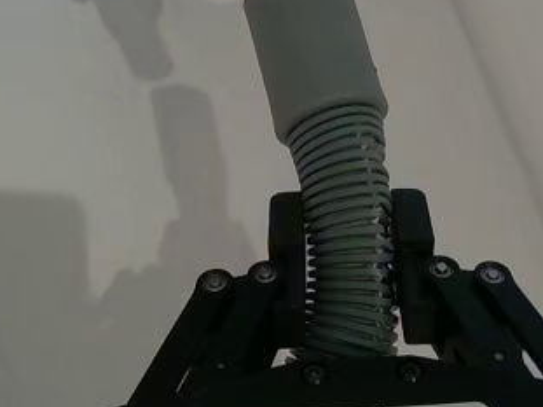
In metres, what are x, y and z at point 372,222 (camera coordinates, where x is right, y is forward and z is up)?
(0.024, 0.160, -0.004)

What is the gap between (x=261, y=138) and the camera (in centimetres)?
32.0

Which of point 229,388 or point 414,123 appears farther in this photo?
point 414,123

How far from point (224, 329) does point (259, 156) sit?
0.583 ft

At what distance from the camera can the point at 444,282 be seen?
15.0cm

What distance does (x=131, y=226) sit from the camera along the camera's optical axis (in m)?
0.269

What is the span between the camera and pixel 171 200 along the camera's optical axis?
11.10 inches

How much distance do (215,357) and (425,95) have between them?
355mm

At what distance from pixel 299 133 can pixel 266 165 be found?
5.85 inches

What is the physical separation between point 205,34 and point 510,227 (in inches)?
9.80

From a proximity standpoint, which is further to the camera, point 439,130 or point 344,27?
point 439,130

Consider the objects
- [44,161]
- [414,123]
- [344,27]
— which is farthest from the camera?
[414,123]

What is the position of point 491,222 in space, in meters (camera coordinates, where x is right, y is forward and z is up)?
(0.143, 0.440, -0.012)

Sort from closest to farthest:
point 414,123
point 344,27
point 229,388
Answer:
point 229,388 → point 344,27 → point 414,123

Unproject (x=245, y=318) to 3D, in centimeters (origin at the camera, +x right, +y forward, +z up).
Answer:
(-0.5, 14.6, -2.4)

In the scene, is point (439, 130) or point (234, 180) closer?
point (234, 180)

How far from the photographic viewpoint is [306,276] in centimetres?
16.0

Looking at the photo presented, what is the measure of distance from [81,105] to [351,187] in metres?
0.155

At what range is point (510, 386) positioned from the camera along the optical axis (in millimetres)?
115

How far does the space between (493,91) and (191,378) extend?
0.464m

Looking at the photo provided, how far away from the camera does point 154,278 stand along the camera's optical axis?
0.264m

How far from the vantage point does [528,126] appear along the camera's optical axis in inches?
20.12

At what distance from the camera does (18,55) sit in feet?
0.892
